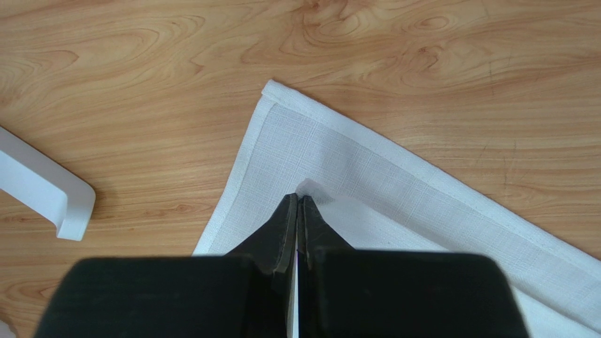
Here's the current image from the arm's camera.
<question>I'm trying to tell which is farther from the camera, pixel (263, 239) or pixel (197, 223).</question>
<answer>pixel (197, 223)</answer>
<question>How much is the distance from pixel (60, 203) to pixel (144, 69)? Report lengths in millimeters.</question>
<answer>109</answer>
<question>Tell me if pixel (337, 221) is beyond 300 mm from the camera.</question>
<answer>No</answer>
